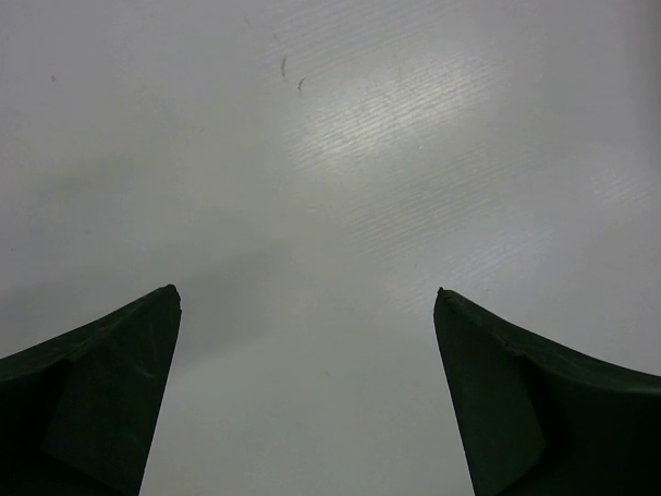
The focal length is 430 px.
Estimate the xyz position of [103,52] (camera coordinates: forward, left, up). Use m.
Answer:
(0.274, 0.148, 0.127)

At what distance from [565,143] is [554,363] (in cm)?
33.7

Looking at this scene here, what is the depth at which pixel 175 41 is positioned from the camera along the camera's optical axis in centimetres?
28.2

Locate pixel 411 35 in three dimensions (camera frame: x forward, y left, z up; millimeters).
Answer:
(315, -60, 158)

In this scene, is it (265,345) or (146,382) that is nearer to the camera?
(146,382)

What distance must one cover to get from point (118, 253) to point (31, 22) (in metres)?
0.154

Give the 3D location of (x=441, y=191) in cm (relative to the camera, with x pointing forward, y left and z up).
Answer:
(34.2, -8.9, 4.5)

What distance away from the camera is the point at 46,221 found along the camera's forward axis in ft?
0.929

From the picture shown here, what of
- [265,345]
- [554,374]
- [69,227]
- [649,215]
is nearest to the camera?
[554,374]

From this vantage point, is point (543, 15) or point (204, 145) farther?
point (543, 15)

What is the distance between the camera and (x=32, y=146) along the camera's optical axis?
0.274m

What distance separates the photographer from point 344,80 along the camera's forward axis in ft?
1.019

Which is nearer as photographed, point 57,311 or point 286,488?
point 57,311

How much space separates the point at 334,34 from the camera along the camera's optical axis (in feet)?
0.995

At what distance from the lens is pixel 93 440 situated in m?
0.092

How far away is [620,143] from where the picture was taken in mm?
370

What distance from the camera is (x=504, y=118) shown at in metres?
0.343

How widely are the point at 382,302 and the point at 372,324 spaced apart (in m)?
0.020

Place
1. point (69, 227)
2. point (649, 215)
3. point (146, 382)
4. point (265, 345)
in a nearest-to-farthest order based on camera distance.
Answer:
point (146, 382) → point (69, 227) → point (265, 345) → point (649, 215)

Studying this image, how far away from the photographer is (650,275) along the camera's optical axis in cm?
40.4

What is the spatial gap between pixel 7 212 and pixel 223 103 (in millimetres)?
160

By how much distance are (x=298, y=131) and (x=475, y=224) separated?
163 mm

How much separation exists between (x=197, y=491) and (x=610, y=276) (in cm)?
40.7
